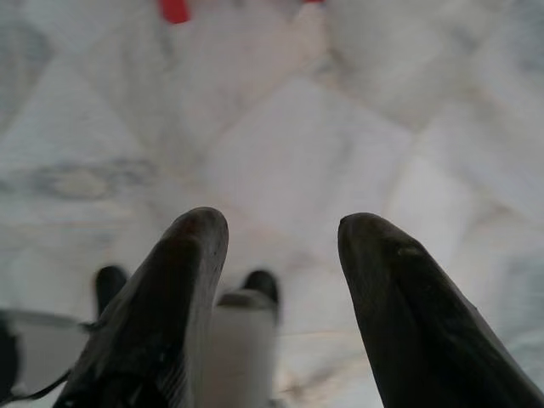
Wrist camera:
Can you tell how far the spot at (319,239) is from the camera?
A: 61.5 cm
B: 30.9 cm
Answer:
A: 61.5 cm
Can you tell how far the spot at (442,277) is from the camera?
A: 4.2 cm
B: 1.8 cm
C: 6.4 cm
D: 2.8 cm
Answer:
C: 6.4 cm
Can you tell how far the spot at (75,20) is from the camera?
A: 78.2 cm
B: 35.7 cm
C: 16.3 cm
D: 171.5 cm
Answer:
A: 78.2 cm
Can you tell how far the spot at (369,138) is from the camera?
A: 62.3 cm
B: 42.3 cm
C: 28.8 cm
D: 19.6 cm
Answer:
A: 62.3 cm
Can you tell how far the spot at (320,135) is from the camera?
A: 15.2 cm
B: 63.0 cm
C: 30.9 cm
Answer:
B: 63.0 cm
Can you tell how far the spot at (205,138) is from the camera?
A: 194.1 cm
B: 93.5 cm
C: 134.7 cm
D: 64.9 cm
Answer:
D: 64.9 cm
